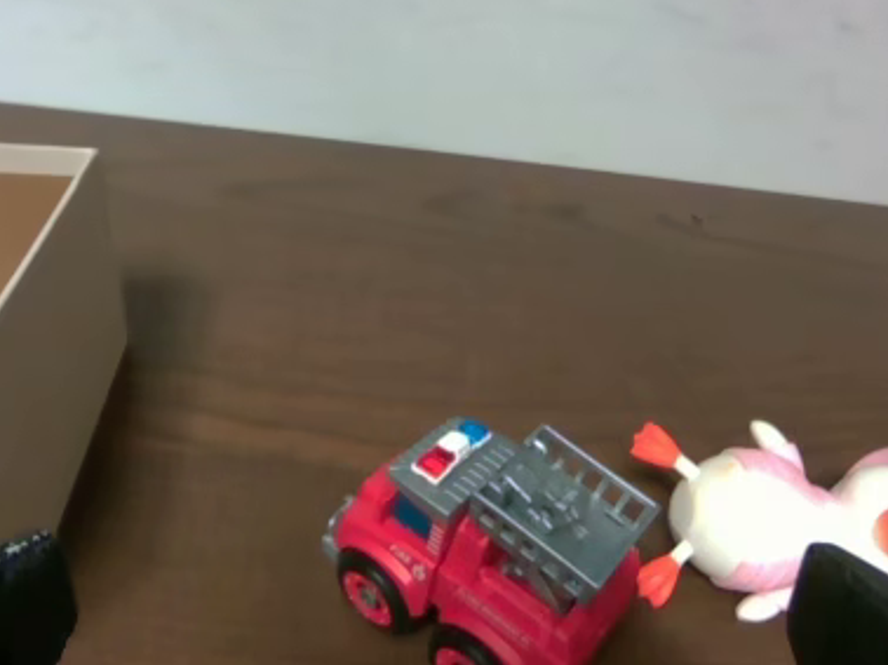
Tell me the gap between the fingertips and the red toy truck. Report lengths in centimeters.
13.4 cm.
